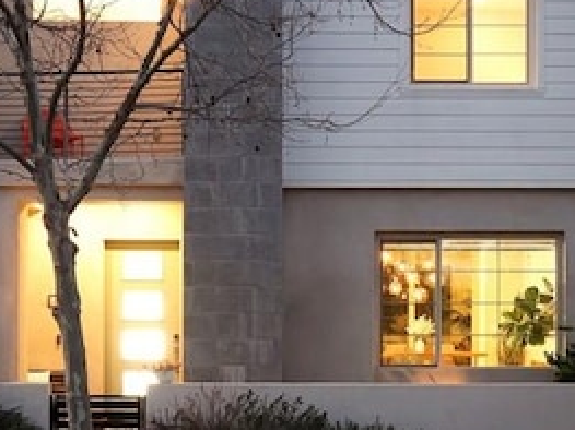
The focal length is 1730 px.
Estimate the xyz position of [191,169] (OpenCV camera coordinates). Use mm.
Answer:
(-1111, -530, 19985)

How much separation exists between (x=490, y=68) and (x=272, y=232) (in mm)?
3286

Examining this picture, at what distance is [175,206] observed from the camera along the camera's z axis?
74.9ft

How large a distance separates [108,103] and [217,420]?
5.99 m

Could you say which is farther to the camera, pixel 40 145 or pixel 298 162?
pixel 298 162

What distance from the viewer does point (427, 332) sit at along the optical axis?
20462 mm

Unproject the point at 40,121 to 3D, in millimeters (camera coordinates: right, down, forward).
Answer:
(-1941, -738, 13565)

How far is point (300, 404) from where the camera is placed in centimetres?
1749

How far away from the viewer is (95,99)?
21.8 m

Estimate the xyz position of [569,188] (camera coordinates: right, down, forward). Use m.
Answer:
(3.32, -0.31, 20.43)

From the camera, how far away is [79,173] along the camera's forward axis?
20.9 metres

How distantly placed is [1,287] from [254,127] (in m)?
3.79

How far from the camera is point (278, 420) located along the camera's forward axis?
56.5 feet

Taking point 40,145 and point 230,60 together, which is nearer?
point 40,145

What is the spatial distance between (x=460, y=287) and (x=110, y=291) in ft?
18.5

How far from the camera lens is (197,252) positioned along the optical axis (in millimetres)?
19878

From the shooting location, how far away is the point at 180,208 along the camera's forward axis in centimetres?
2282

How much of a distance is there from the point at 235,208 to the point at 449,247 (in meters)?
2.64

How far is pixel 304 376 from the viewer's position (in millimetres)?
20280

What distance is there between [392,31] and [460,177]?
1.99 meters

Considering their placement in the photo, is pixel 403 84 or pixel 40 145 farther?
pixel 403 84
